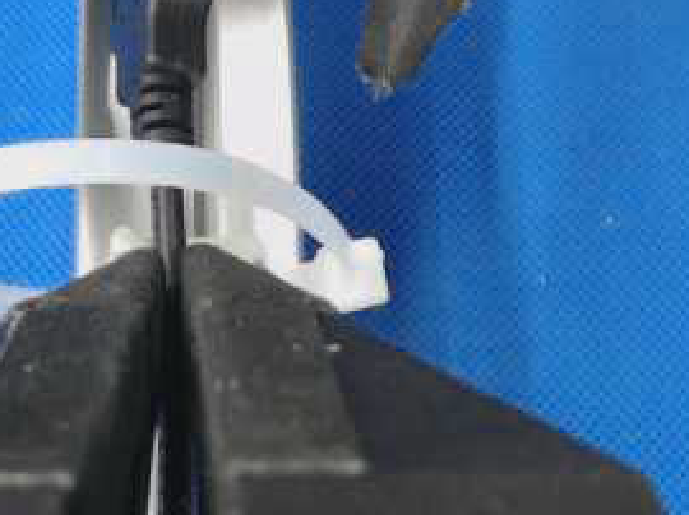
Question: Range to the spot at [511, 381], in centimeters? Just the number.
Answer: 23.7

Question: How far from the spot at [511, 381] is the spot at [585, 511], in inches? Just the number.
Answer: 5.8

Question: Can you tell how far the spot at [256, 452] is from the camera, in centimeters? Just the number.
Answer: 10.1

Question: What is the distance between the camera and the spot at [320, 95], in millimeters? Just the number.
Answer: 253

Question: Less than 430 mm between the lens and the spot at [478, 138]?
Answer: yes

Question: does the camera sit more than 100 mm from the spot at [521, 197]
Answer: yes

